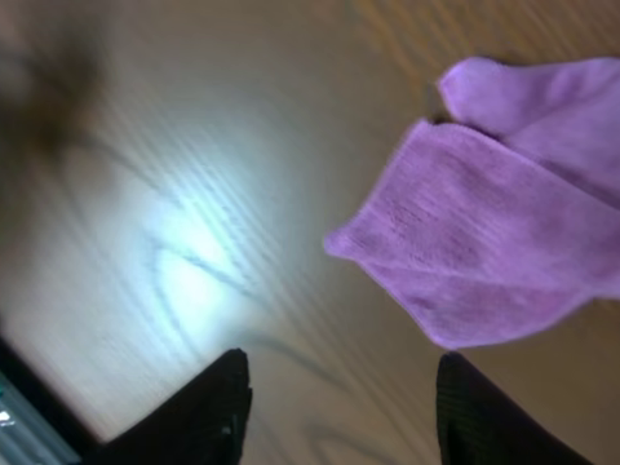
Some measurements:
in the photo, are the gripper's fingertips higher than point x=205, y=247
no

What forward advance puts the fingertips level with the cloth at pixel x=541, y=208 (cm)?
19.1cm

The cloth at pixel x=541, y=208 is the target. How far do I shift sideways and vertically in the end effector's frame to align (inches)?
5.3in to the right, then 1.3in down

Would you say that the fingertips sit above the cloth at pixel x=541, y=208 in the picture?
no

